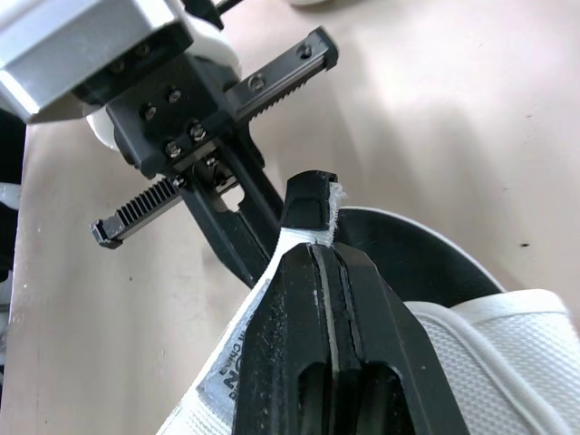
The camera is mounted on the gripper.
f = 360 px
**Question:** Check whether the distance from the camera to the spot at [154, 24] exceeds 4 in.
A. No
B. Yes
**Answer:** A

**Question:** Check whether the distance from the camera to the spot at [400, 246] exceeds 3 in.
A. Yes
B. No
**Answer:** A

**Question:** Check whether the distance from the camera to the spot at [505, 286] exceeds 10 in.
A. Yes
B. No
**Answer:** B

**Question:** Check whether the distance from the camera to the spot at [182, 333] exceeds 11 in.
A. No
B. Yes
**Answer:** A

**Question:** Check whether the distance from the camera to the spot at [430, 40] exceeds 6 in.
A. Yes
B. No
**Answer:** A

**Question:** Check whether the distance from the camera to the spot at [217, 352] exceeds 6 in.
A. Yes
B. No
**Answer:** B

